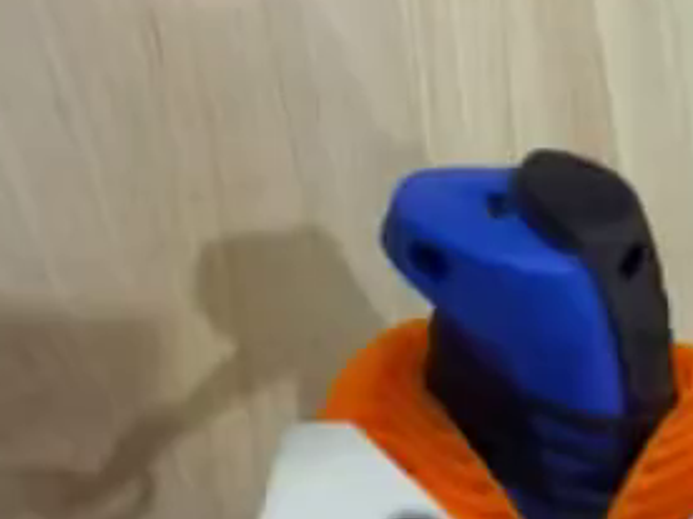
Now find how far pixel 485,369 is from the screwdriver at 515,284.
1.8 cm
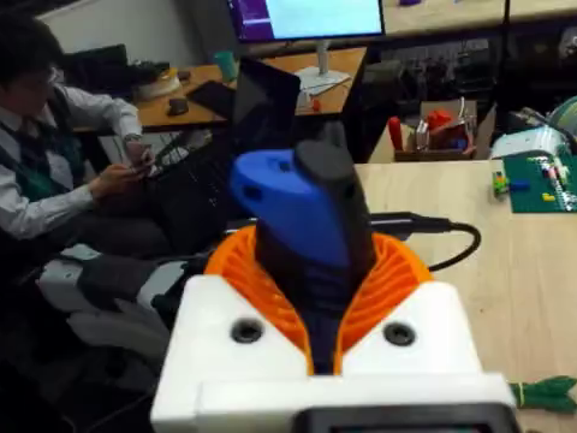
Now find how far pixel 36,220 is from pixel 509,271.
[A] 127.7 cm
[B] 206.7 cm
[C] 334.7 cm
[A] 127.7 cm
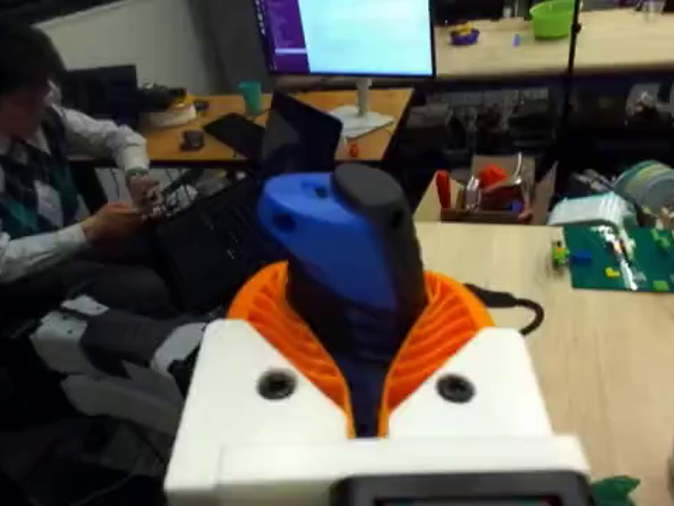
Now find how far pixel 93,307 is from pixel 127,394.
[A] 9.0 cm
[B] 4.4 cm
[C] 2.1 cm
[A] 9.0 cm
